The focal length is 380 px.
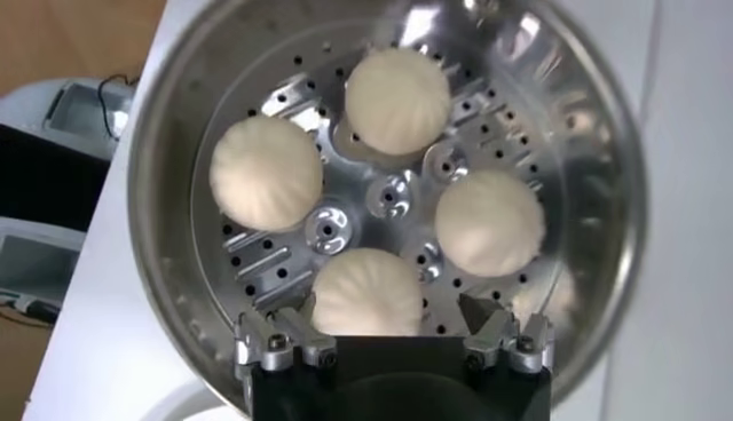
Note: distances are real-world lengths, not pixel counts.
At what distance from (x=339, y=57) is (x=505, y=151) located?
0.484 feet

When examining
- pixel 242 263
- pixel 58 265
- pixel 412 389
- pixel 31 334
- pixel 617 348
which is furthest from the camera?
pixel 31 334

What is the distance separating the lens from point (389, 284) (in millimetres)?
236

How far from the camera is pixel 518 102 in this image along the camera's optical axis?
29.5cm

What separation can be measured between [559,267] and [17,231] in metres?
1.120

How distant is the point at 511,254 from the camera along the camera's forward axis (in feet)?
0.844

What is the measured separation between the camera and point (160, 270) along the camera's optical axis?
0.640 feet

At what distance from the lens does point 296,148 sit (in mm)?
243

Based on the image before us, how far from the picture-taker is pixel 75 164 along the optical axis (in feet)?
2.631

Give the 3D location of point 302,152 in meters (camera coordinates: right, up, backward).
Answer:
(-0.044, 0.040, -0.245)

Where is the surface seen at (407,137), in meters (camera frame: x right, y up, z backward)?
(0.026, 0.054, -0.269)

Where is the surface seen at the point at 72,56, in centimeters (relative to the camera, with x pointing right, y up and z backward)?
(-95.1, 50.5, -120.1)

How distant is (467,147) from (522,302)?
4.94 inches

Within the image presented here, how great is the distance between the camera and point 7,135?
68.4 cm

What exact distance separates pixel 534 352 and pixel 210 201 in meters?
0.220

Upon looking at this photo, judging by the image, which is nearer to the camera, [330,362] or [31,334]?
[330,362]

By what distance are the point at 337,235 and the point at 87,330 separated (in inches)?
12.02

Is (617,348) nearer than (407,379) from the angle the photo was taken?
No

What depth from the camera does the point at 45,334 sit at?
3.679ft

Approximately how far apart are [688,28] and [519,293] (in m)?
0.475

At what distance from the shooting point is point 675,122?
1.556 feet

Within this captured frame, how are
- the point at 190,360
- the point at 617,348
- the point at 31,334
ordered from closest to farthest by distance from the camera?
the point at 190,360, the point at 617,348, the point at 31,334
